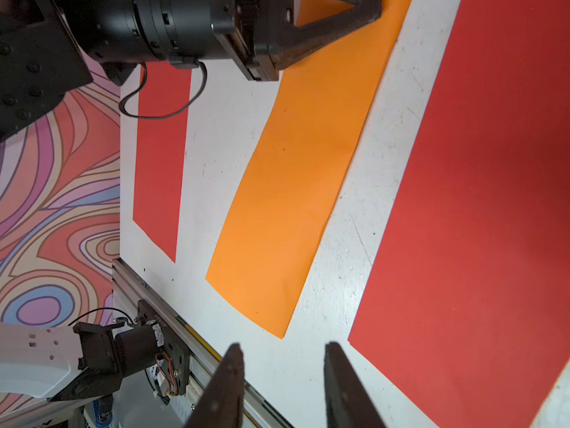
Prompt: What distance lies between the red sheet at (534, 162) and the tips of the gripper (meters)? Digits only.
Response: 0.154

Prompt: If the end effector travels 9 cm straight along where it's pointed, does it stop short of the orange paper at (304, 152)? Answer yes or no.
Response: Yes

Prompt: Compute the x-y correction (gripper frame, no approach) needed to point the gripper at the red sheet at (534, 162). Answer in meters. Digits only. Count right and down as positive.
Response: +0.127, -0.036

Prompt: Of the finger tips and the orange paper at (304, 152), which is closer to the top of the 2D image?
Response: The orange paper at (304, 152)

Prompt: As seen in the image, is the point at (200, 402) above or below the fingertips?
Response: Below

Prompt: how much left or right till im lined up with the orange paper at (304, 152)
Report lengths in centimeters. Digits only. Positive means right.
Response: +1.2

